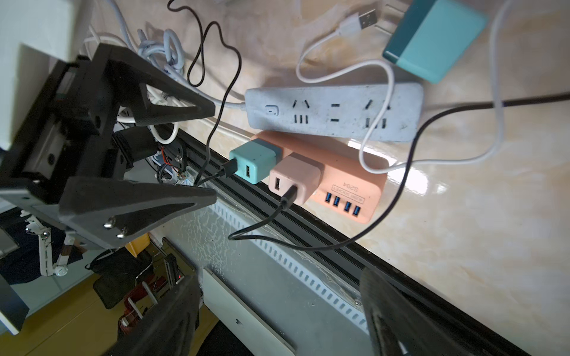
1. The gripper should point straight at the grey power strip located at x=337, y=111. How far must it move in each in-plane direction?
5.3 centimetres to the right and 5.2 centimetres up, roughly.
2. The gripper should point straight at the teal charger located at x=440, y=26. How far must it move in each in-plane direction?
10.5 centimetres to the right and 11.0 centimetres up, roughly.
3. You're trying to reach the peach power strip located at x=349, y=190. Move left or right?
Right, I think.
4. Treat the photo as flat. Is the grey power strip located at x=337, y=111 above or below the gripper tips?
In the photo, the grey power strip located at x=337, y=111 is above the gripper tips.
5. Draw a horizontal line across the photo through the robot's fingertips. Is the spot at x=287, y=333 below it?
Yes.
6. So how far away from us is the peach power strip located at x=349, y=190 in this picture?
Roughly 20.6 centimetres from the viewpoint.
